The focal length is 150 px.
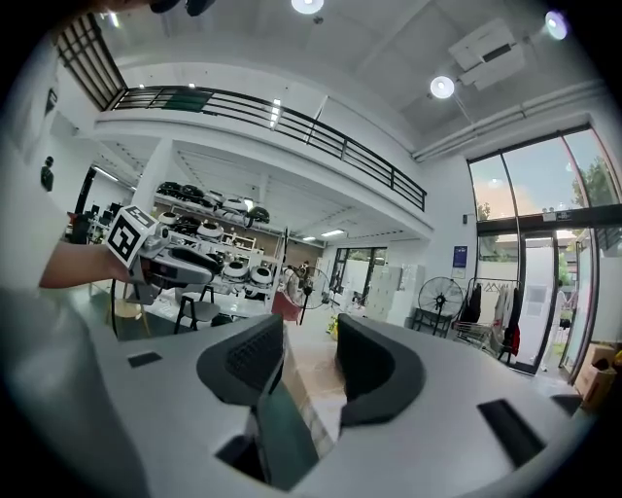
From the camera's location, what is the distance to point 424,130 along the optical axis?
318.2 centimetres

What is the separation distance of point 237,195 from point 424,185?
5.414 metres

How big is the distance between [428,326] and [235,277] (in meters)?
3.867

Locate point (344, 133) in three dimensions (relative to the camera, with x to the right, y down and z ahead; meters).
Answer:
(0.717, -2.414, 2.724)

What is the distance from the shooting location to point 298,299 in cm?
265.8

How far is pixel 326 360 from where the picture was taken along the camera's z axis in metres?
0.662

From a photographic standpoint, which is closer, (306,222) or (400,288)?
(400,288)

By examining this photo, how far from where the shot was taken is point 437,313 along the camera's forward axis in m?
2.351

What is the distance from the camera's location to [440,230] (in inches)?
112.36

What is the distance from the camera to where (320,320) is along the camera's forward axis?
3883mm

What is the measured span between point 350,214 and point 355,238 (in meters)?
2.930

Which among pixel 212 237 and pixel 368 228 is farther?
pixel 368 228

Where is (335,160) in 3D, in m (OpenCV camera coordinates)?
(0.367, -1.269, 2.044)

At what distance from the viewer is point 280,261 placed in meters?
1.936

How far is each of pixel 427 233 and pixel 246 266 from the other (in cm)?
388.1

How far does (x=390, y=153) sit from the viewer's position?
10.345ft

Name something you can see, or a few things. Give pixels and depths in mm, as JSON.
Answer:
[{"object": "tablecloth", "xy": [314, 374], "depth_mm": 539}]

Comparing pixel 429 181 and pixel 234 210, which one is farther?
pixel 429 181
